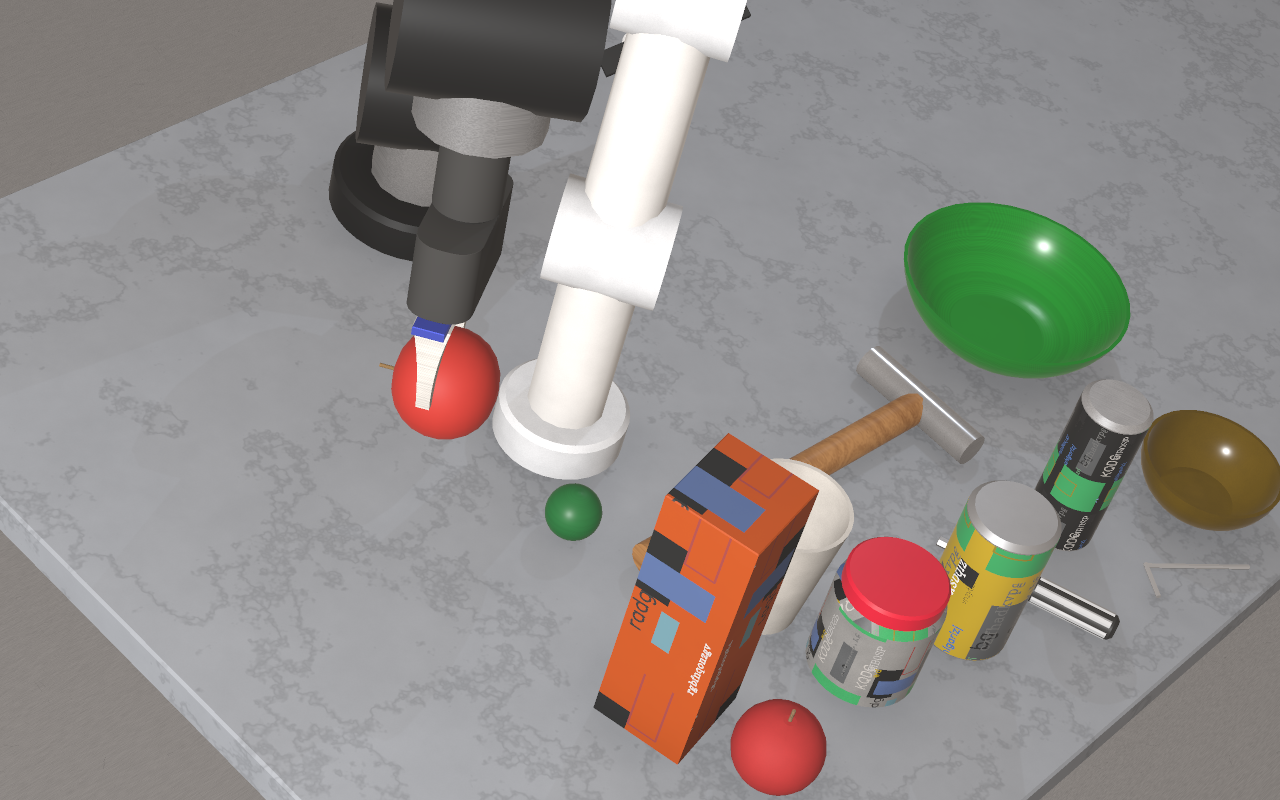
farther one between the box at <703, 596> and the bowl at <1209, 470>: the bowl
real distance the hex key at <1186, 566> to the box at <703, 596>: 0.5 metres
shallower of the spot at pixel <1241, 365> and the can at <994, 566>: the can at <994, 566>
d(the can at <994, 566>, the bowl at <1209, 470>): 0.3 metres
estimated depth of the hex key at <1186, 566>: 1.8 metres
dist the spot at pixel <1111, 330> to the spot at pixel <193, 276>: 0.7 metres
the spot at pixel <1010, 208> depth from viewpoint: 2.0 metres
distant one of the spot at pixel <646, 729>, the spot at pixel <375, 229>: the spot at pixel <375, 229>
